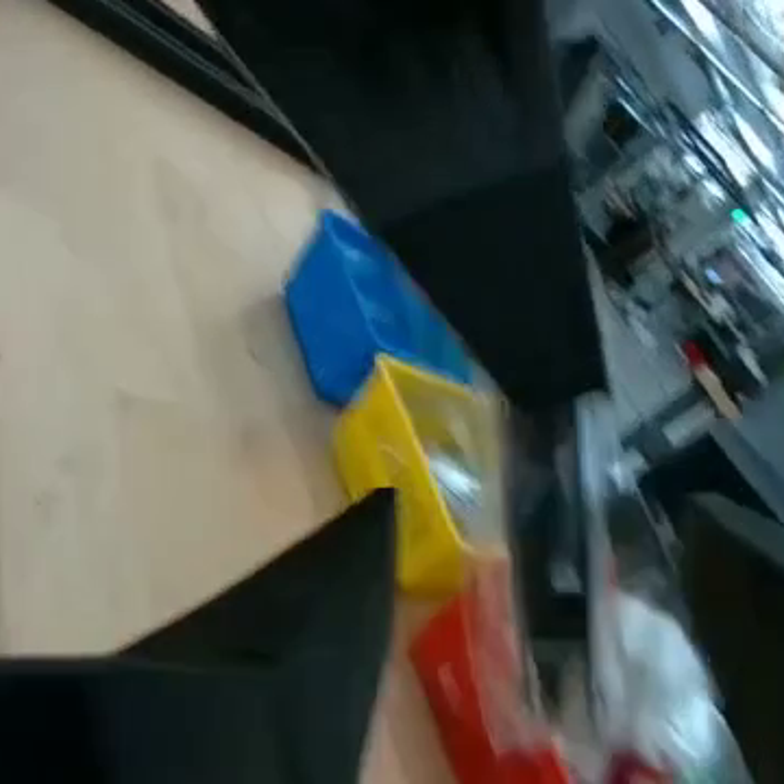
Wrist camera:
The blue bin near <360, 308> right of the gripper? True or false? False
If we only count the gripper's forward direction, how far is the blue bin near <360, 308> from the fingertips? About 10.7 in
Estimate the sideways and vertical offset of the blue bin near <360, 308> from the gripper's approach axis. 2.7 in to the left; 1.3 in down
